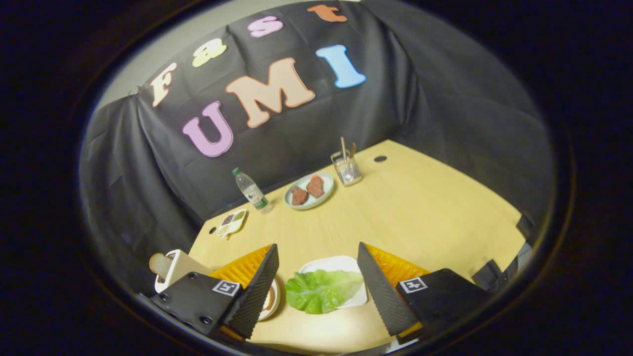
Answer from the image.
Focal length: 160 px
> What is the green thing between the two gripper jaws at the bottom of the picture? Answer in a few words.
Leafy lettuce
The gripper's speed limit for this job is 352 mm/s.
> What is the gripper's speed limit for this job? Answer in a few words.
352 mm/s
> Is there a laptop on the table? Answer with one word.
No
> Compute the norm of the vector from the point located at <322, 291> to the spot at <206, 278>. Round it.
About 0.26 metres, straight-line.
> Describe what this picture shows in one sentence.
A gripper with two jaws reaches over a light wooden table holding food, dishes and a bottle, in front of a dark cloth with colourful letters on it.
